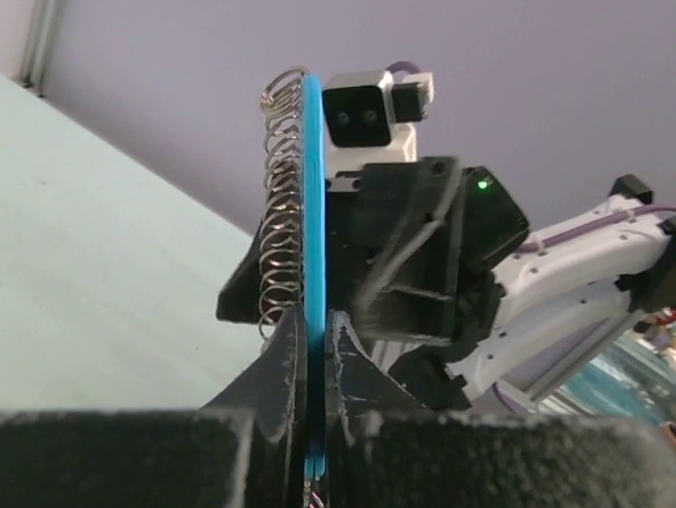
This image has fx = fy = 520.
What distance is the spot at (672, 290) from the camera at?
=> 0.50 m
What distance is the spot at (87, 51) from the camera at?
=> 0.83 m
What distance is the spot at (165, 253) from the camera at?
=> 0.68 m
